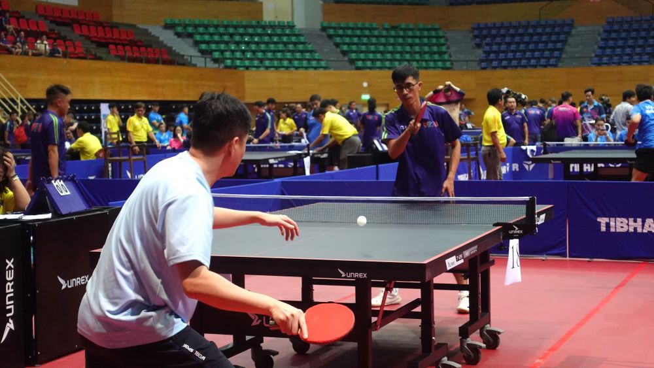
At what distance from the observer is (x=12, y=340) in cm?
466

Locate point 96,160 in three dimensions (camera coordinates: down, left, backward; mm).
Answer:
(-361, 3533, -12570)

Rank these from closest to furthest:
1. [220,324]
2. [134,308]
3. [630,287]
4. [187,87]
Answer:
1. [134,308]
2. [220,324]
3. [630,287]
4. [187,87]

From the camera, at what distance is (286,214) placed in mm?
5305

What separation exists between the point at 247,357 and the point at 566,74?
24450mm

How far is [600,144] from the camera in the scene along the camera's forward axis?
518 inches

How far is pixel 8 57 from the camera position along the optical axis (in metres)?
18.4

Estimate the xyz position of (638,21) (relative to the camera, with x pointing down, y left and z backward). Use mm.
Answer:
(-5643, -10799, -28422)

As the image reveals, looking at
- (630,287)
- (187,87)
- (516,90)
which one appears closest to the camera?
(630,287)

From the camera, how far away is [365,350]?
3.88 meters

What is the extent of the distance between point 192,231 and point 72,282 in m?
3.36

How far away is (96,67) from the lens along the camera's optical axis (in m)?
20.7

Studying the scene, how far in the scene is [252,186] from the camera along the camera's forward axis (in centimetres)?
831

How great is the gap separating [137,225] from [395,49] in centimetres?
2811

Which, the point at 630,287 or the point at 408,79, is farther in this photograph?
the point at 630,287

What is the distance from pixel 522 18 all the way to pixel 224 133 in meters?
30.7

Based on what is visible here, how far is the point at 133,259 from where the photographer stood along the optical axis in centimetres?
219

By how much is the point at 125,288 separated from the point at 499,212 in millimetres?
3323

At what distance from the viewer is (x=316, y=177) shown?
9.80m

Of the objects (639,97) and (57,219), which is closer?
(57,219)

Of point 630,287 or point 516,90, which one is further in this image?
point 516,90

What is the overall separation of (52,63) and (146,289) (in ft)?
60.7

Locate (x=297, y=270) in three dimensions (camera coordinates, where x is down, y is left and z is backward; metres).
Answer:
(0.39, 0.13, -3.63)
